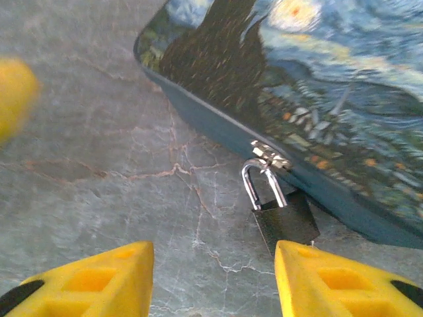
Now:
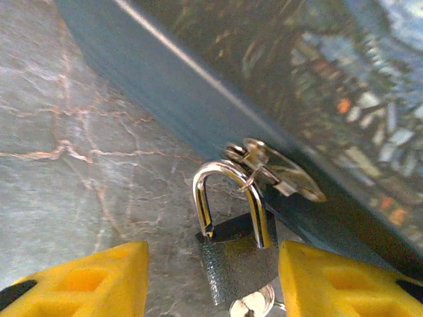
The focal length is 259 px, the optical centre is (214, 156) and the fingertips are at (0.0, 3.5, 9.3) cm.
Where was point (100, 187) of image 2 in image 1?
[197, 188]
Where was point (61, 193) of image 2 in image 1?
[177, 193]
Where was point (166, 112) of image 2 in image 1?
[221, 137]
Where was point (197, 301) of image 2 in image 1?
[265, 259]
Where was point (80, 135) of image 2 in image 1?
[184, 159]
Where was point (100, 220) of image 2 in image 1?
[199, 208]
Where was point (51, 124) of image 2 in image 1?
[168, 156]
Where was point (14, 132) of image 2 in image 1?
[151, 162]
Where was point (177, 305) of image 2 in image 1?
[252, 261]
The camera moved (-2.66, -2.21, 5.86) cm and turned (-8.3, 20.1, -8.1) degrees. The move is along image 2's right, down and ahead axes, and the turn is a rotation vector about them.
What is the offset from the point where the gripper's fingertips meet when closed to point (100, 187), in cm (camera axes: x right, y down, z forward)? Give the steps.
In image 1: (197, 188)
Lens distortion: small
Corrected for the turn = (197, 188) rotated by (8.3, -20.1, 8.1) degrees = (98, 141)
Shift in y = 141 - 187 = -46 px
Pixels from centre = 141 - 156 = -15 px
Depth = (focal length · move down - pixels from centre · move ahead) / shift = (259 · (-2.21) - (-15) · 5.86) / (-46) = (-572.39 - (-87.9)) / (-46) = -484.49 / (-46) = 10.5 cm
Right of the camera = (x - centre x) · depth / focal length = (100 - 214) · 10.5 / 259 = -4.6 cm
Down from the camera = (y - centre y) · depth / focal length = (187 - 156) · 10.5 / 259 = 1.3 cm
From the fingertips = (right, down, depth) - fingertips = (-4.6, 1.3, 10.5) - (0.0, 3.5, 9.3) = (-4.6, -2.2, 1.2) cm
Would the fingertips close on that exact spot? no
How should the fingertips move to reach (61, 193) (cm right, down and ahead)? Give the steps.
In image 1: (177, 193)
Lens distortion: small
Corrected for the turn = (177, 193) rotated by (8.3, -20.1, 8.1) degrees = (73, 144)
Shift in y = 144 - 193 = -49 px
Pixels from centre = 144 - 156 = -12 px
Depth = (focal length · move down - pixels from centre · move ahead) / shift = (259 · (-2.21) - (-12) · 5.86) / (-49) = (-572.39 - (-70.32)) / (-49) = -502.07 / (-49) = 10.2 cm
Right of the camera = (x - centre x) · depth / focal length = (61 - 214) · 10.2 / 259 = -6.0 cm
Down from the camera = (y - centre y) · depth / focal length = (193 - 156) · 10.2 / 259 = 1.5 cm
From the fingertips = (right, down, depth) - fingertips = (-6.0, 1.5, 10.2) - (0.0, 3.5, 9.3) = (-6.0, -2.0, 0.9) cm
Would the fingertips close on that exact spot? no
